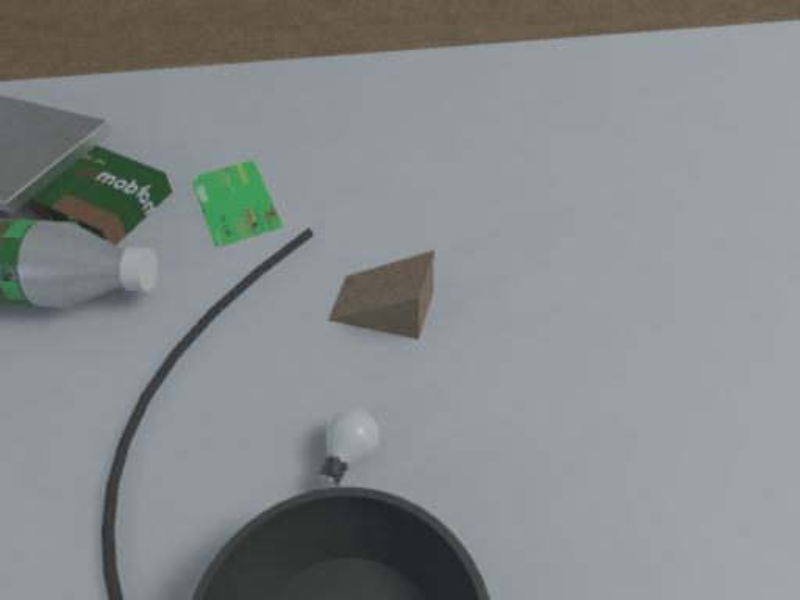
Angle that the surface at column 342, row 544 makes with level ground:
59 deg
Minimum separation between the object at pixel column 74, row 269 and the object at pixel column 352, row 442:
0.16 meters
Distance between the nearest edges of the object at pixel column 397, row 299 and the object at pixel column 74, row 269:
0.12 meters
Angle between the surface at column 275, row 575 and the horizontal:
59 deg
